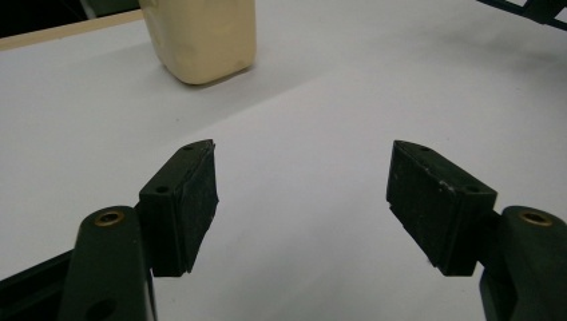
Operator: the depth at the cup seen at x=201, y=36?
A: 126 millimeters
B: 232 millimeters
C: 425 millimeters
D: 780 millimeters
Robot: B
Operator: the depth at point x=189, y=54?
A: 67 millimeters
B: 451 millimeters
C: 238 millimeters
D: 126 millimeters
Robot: C
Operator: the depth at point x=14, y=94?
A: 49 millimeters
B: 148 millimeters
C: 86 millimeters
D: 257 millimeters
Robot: D
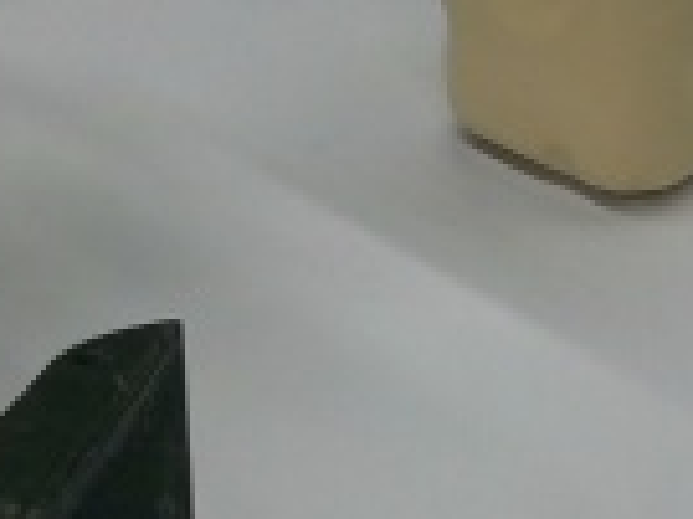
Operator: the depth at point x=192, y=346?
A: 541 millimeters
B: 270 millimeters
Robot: B
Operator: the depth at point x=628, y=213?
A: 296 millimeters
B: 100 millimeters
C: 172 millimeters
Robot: A
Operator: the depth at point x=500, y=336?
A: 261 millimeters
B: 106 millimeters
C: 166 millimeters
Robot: A
